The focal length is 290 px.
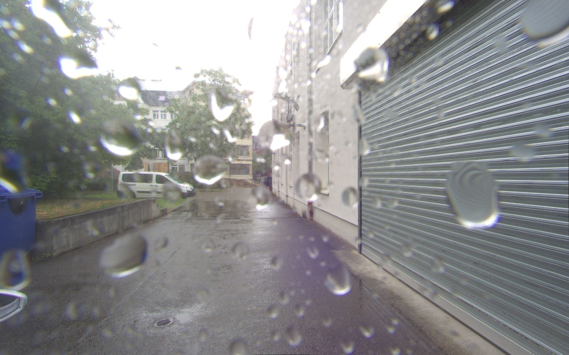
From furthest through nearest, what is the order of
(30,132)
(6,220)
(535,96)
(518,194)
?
(30,132) → (6,220) → (518,194) → (535,96)

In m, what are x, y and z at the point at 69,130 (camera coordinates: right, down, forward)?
(-6.29, -1.47, 8.48)

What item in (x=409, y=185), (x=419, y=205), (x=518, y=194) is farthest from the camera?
(x=409, y=185)

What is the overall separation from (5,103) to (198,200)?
1252cm

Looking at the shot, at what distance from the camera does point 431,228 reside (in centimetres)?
354

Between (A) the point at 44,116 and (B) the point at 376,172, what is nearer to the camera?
(B) the point at 376,172

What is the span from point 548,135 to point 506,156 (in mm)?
378

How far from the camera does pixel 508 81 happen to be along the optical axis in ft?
8.11

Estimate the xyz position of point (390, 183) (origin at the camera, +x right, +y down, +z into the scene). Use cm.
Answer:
(162, 1, 448)

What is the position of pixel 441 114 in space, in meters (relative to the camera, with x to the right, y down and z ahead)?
(1.79, -0.74, 3.31)

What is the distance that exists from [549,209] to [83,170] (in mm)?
14472

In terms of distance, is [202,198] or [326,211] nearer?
[326,211]

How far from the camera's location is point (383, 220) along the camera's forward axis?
479cm

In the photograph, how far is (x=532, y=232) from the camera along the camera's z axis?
89.4 inches

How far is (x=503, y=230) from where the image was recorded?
2.55 meters

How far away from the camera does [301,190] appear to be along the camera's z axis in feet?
37.7

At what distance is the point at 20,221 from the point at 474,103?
22.1ft

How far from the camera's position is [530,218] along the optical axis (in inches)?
90.9

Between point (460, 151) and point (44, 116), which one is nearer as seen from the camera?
point (460, 151)

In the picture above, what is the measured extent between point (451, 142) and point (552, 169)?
1108 millimetres

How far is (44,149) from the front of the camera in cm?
916

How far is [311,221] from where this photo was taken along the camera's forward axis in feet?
33.4

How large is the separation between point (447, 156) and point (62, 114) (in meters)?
9.07
